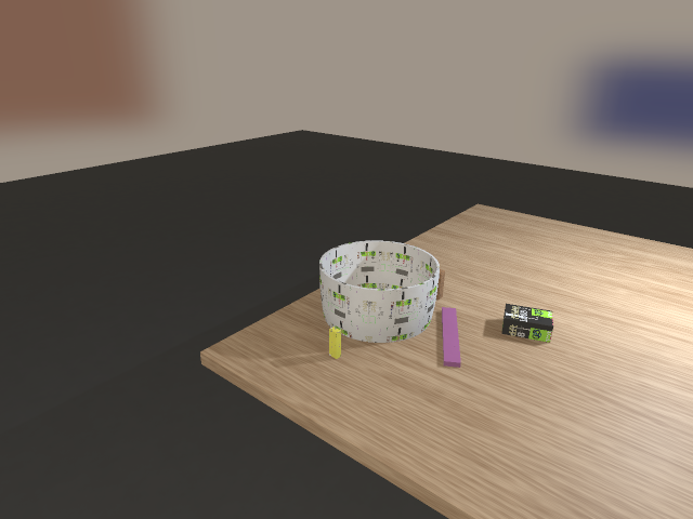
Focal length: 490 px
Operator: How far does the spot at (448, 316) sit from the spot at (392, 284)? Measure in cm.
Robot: 16.5 cm.
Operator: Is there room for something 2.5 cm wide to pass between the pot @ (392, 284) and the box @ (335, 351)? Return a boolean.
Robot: True
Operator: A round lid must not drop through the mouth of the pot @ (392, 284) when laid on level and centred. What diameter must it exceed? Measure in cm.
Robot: 22.7 cm.
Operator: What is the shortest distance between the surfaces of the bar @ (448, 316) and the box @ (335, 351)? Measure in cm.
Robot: 18.0 cm.
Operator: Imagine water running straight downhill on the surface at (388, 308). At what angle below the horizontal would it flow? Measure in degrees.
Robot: 89 degrees.
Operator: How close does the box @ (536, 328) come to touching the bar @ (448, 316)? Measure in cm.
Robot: 8.4 cm.
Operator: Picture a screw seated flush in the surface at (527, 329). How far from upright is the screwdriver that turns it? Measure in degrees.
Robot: 90 degrees.
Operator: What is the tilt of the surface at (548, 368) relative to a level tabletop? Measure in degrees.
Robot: 0 degrees.
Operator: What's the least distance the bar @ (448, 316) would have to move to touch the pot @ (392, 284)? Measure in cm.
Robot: 1.9 cm.
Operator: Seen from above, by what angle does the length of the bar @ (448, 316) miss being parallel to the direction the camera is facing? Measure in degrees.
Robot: 9 degrees.
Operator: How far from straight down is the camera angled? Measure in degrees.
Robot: 66 degrees.
